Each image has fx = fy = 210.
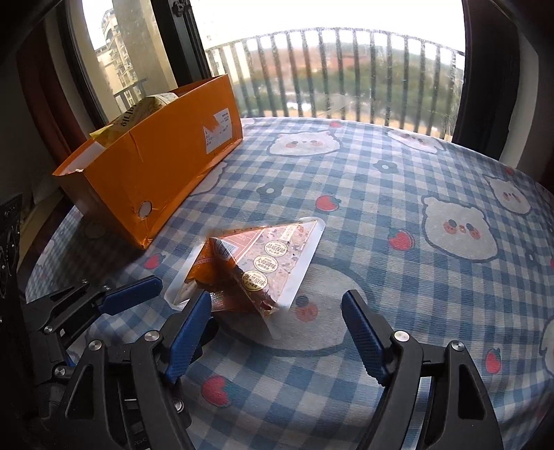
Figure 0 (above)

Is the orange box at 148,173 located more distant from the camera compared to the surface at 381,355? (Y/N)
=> Y
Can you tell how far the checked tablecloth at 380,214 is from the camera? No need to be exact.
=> 179 mm
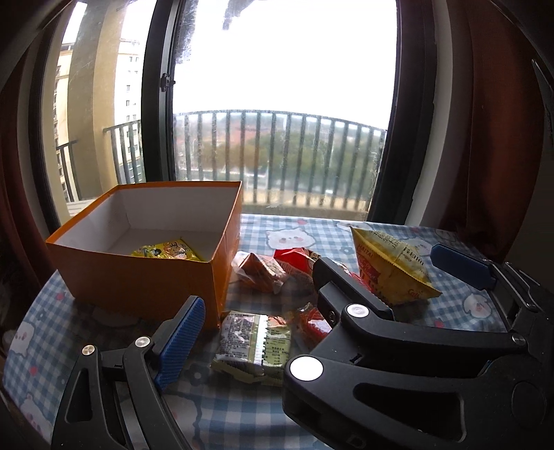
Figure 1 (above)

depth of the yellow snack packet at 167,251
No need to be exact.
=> 301 mm
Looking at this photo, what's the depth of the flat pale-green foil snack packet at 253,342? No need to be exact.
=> 211 mm
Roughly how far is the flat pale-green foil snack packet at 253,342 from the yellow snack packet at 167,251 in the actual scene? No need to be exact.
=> 198 mm
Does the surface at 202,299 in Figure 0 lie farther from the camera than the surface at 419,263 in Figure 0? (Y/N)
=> N
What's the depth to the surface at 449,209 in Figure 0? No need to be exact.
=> 167 mm
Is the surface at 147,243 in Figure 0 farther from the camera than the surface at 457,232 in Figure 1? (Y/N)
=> N
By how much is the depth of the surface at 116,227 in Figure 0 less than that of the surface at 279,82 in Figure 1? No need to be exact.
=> 317 mm
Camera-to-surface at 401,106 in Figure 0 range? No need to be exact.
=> 389 mm
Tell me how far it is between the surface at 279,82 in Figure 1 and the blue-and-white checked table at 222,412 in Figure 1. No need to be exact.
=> 722 mm
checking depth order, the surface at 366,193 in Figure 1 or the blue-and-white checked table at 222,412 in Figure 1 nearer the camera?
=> The blue-and-white checked table at 222,412 in Figure 1
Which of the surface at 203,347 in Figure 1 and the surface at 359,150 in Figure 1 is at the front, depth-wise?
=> The surface at 203,347 in Figure 1
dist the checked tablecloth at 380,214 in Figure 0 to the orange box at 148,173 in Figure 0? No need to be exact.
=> 226 mm
